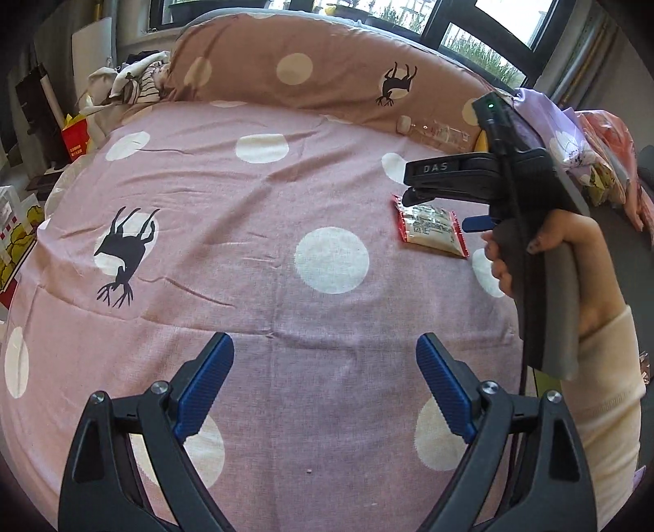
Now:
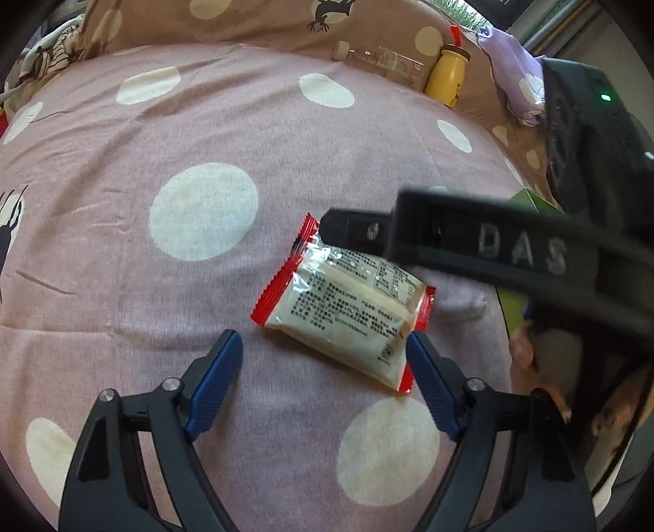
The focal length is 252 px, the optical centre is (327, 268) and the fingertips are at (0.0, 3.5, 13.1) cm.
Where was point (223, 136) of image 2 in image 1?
[337, 207]
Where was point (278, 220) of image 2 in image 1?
[382, 273]
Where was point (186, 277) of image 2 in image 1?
[326, 303]
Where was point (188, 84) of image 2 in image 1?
[300, 156]
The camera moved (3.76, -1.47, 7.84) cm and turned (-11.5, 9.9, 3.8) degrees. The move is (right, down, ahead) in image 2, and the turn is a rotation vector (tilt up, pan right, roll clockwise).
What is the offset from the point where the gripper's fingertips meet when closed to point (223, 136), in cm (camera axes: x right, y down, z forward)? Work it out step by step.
In image 1: (337, 207)
Lens distortion: too large to triangulate
Estimated depth: about 15.1 cm
Right of the camera: about -7.5 cm
Down from the camera: about -9.4 cm
From the fingertips = (right, down, depth) - fingertips = (-7.5, -9.4, 15.1) - (0.0, 3.5, 13.1) = (-7.5, -12.9, 2.0) cm
Is that point where the fingertips would close? no
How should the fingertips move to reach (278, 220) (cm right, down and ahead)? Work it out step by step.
In image 1: (382, 273)
Lens distortion: small
Without the rotation = (382, 273) rotated by (11.5, -9.9, -3.8) degrees = (337, 220)
Disparity in x = 337 - 278 = 59 px
Pixels from centre = 337 - 327 = 10 px
Depth = (focal length * move right - pixels from centre * move ahead) / disparity = (252 * 3.76 - 10 * 7.84) / 59 = (947.52 - 78.4) / 59 = 869.12 / 59 = 14.7 cm
Right of the camera = (x - centre x) * depth / focal length = (278 - 327) * 14.7 / 252 = -2.9 cm
Down from the camera = (y - centre y) * depth / focal length = (220 - 268) * 14.7 / 252 = -2.8 cm
From the fingertips = (right, down, depth) - fingertips = (-2.9, -2.8, 14.7) - (0.0, 3.5, 13.1) = (-2.9, -6.3, 1.6) cm
Is that point where the fingertips would close? no
